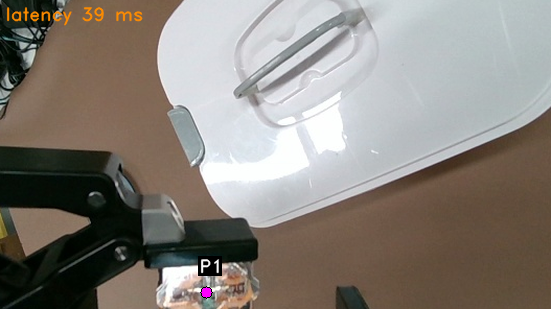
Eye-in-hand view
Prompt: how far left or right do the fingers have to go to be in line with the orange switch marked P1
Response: left 0.007 meters

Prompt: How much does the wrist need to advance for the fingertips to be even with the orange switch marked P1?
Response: 0.034 meters

